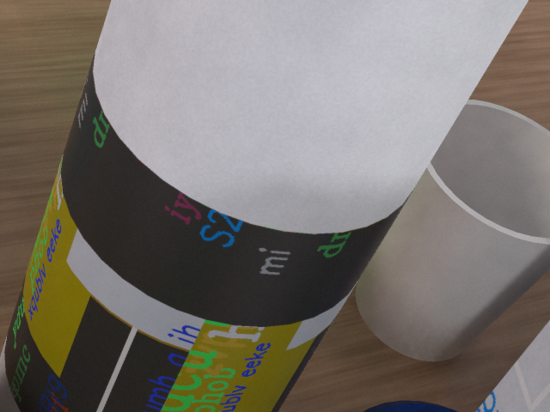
Query: Give the 3D distance separating the cup at pixel 457,249 and the surface at 53,70. Answer in meters. Leave out the unit.
Result: 0.207
Query: Between the surface at 18,394 and the surface at 539,158, what's the distance in meters? Leave out the unit.
Result: 0.231
Query: From this vantage point, how far off is the cup at pixel 457,249 in meters? Leave out the unit.
Result: 0.421
Query: Say how far the surface at 92,210 is from the surface at 534,40. Answer in meters. Leave out the unit.
Result: 0.459
Query: Determine whether the surface at 53,70 is positioned at a distance of less than 1m from the camera.
Result: yes
Query: How far away from the viewer does the surface at 489,399 sit in meters? Leave out the unit.
Result: 0.218
